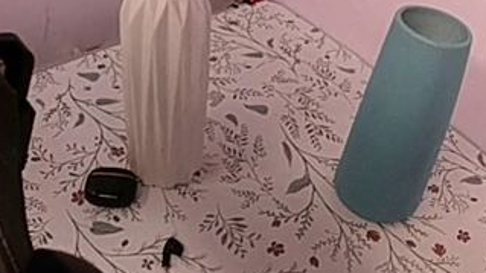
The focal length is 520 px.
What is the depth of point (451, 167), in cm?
60.3
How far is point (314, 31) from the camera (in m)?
0.79
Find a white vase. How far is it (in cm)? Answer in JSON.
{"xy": [163, 16], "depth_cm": 40.0}
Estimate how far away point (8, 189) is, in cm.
12.1
